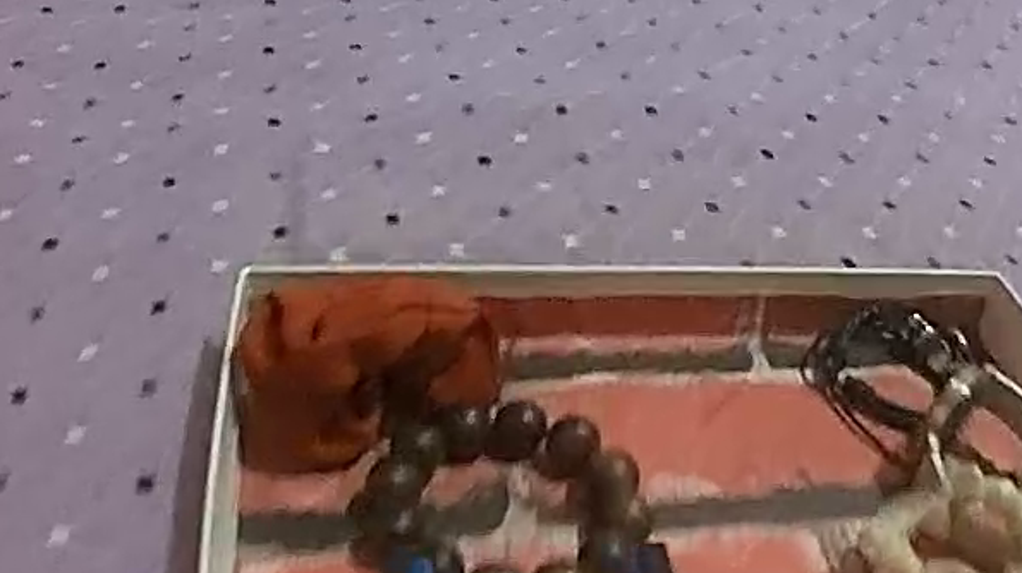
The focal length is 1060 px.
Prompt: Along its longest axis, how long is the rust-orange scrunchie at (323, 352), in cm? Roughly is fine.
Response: Around 9 centimeters.

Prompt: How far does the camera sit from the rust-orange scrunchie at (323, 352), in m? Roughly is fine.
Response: Around 0.34 meters.

